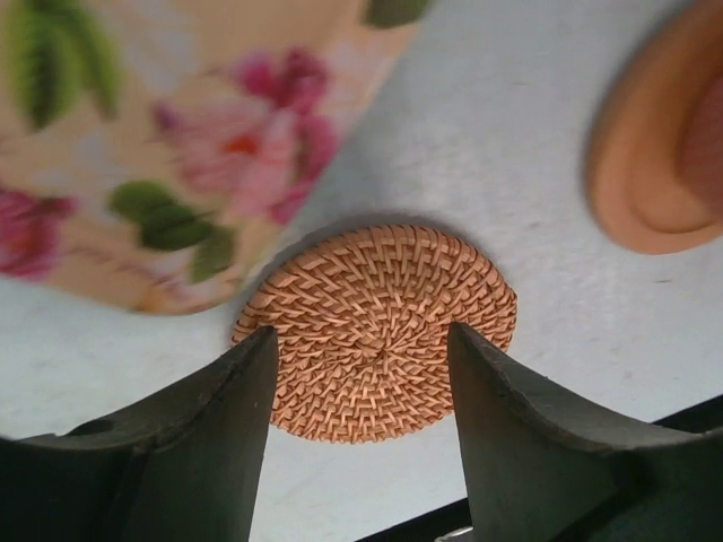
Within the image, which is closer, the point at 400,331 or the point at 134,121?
the point at 134,121

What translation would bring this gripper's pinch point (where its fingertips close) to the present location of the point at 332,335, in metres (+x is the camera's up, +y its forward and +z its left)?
(-0.003, 0.009, 0.009)

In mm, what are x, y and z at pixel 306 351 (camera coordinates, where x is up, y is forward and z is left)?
(-27, 161, 18)

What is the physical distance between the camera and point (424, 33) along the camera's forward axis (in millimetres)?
116

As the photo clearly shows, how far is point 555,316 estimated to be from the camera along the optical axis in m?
0.191

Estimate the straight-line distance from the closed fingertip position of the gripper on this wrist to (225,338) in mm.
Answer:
45

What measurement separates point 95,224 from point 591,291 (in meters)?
0.171

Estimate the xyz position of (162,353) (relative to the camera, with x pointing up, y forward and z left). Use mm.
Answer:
(-26, 155, 63)

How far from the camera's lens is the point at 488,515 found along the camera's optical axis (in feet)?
0.318

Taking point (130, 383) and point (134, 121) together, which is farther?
point (130, 383)

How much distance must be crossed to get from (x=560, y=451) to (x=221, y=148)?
0.317 feet

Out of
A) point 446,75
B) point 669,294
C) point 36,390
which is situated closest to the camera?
point 446,75

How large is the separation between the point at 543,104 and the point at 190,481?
0.412ft

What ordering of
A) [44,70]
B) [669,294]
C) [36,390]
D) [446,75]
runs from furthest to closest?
1. [669,294]
2. [36,390]
3. [446,75]
4. [44,70]

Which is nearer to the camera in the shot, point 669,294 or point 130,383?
point 130,383

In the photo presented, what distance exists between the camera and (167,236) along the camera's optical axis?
4.97 inches

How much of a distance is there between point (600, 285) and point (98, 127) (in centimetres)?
17.4

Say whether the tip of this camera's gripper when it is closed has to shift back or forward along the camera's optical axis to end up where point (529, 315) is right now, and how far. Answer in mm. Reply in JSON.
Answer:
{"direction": "forward", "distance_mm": 38}

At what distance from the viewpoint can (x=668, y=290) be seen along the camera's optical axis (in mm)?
199

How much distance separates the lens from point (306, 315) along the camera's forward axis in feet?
0.498

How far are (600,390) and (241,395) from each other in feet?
0.642

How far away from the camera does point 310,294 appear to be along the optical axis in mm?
147

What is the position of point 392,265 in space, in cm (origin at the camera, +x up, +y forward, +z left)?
(0.2, 14.8, -0.9)

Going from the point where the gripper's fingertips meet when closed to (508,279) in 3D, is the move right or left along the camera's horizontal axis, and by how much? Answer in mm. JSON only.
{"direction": "right", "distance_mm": 53}

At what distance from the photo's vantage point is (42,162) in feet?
0.359

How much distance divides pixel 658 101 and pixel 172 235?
140 millimetres

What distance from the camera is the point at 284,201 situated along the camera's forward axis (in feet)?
0.418
